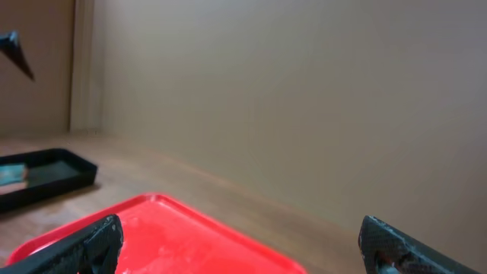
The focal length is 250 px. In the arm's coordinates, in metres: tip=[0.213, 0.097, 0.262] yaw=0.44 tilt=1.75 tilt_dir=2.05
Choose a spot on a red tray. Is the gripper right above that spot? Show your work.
Red tray: at (178, 242)
Going straight down, the gripper lands: below the image
Gap right in the image ≈ -0.073 m
Gap up in the image ≈ 0.314 m
Image right, in the arm's axes = (cos(yaw), sin(yaw)) = (cos(0.44), sin(0.44)) = (0.905, 0.426)
Image up, in the arm's axes = (-sin(yaw), cos(yaw)) = (-0.426, 0.905)
Move = gap right × image right + gap up × image up = -0.073 × (0.905, 0.426) + 0.314 × (-0.426, 0.905) = (-0.200, 0.253) m
Target = tip + move = (0.213, 0.097) + (-0.200, 0.253) = (0.013, 0.350) m
Length of the move = √((-0.200)² + 0.253²) = 0.323 m
Lined up (within 0.02 m)? 0.323 ≥ 0.02, so no
